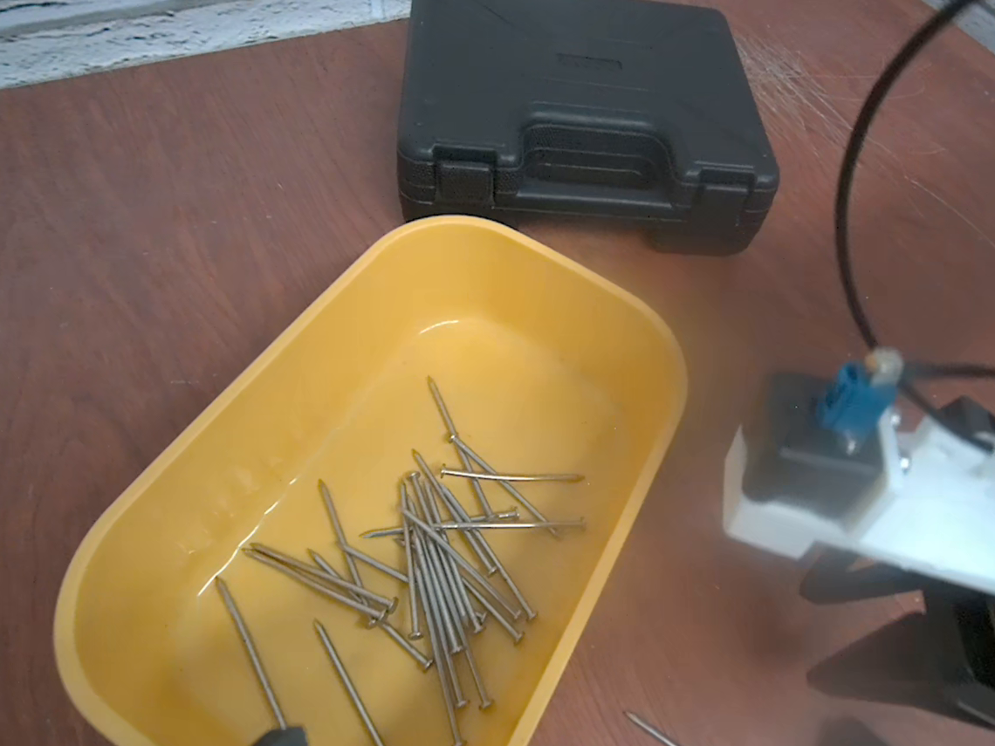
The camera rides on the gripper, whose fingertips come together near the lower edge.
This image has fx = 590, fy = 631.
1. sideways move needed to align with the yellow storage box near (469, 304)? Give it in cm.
5.6 cm left
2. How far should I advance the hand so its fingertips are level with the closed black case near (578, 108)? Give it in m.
0.333 m
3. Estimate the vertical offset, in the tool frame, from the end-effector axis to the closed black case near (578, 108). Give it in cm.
8.1 cm up
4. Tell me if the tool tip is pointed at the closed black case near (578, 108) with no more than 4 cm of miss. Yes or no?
no
